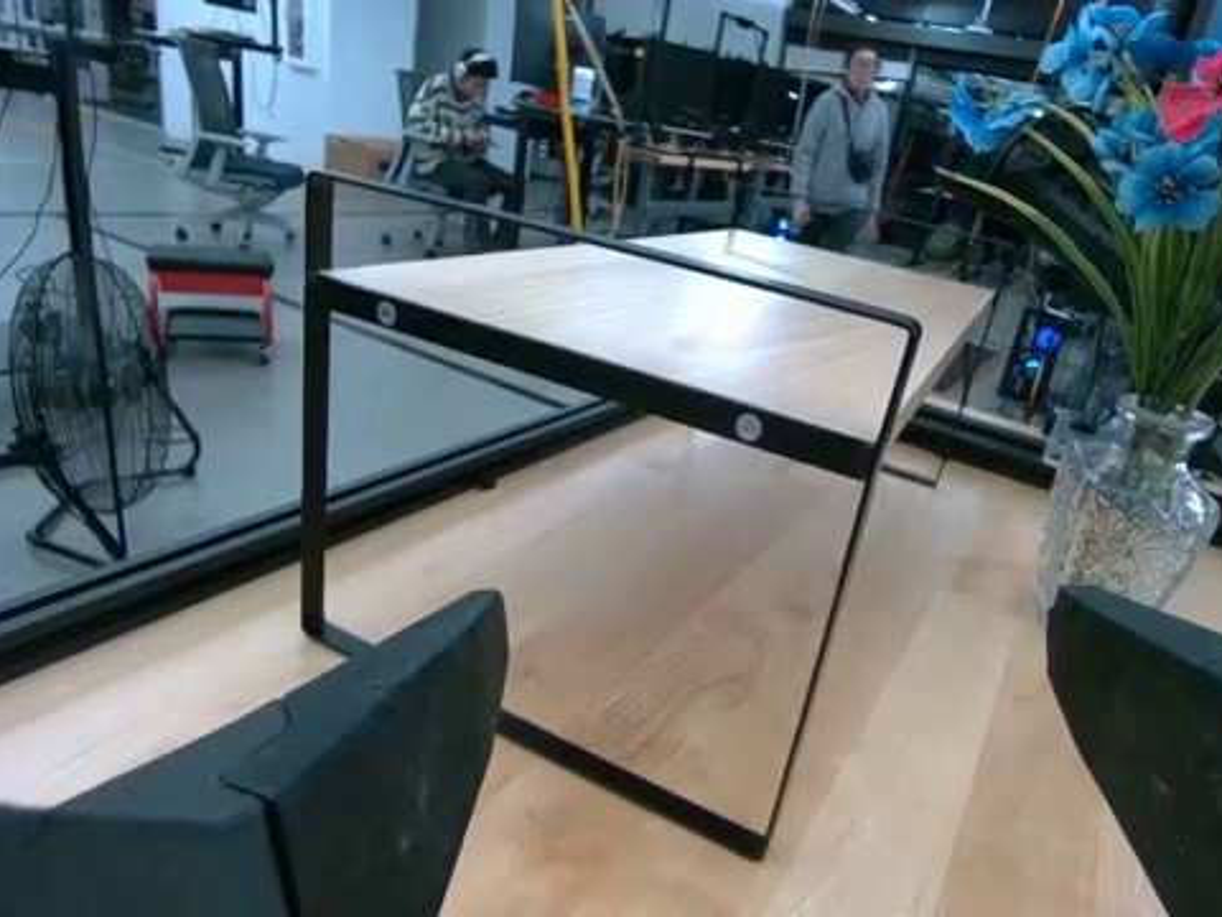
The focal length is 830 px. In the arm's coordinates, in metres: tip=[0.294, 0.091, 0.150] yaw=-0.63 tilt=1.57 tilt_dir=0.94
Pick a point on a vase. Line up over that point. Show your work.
Vase: pixel (1131, 523)
Going straight down, the gripper lands: below the image
Gap right in the image: about 0.226 m
Gap up in the image: about 0.275 m
Image right, in the arm's axes = (cos(yaw), sin(yaw)) = (cos(-0.63), sin(-0.63)) = (0.808, -0.589)
Image up, in the arm's axes = (-sin(yaw), cos(yaw)) = (0.589, 0.808)
Move = gap right * image right + gap up * image up = 0.226 * (0.808, -0.589) + 0.275 * (0.589, 0.808) = (0.345, 0.089) m
New position = tip + move = (0.294, 0.091) + (0.345, 0.089) = (0.639, 0.180) m
Distance to move = sqrt(0.345^2 + 0.089^2) = 0.356 m
Lined up before the move (within 0.02 m)? 0.356 >= 0.02, so no
